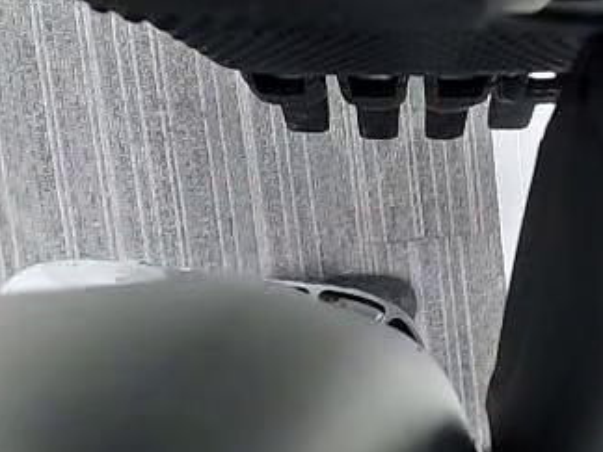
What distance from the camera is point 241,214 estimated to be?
2.085 feet

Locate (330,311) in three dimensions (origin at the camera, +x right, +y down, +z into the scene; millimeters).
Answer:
(5, 15, 95)

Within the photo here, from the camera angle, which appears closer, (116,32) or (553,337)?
(553,337)

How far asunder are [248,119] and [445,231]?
0.252m

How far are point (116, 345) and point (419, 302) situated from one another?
57.2 cm

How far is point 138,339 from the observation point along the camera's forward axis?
0.250 feet

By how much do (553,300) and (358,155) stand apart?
0.581 m

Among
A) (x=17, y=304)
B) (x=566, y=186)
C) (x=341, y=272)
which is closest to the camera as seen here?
(x=566, y=186)

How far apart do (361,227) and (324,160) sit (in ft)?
0.280

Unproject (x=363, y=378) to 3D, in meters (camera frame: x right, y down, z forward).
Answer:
(0.009, 0.022, 0.077)

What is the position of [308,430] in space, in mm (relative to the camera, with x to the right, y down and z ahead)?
(1, 25, 68)

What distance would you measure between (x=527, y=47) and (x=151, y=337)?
5.9cm

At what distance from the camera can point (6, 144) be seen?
2.168 ft

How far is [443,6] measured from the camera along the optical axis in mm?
52

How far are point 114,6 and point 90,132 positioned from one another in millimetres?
626

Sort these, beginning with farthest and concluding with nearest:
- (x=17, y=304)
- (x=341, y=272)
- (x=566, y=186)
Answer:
(x=341, y=272)
(x=17, y=304)
(x=566, y=186)

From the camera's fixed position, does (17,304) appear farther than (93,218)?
No

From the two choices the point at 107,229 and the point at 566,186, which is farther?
the point at 107,229

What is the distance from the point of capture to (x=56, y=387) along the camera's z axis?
0.070m

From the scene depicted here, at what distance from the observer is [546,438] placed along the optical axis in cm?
5.6

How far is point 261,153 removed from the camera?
63.7 centimetres

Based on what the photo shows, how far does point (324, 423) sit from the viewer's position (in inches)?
2.74

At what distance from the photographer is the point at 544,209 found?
0.060 metres
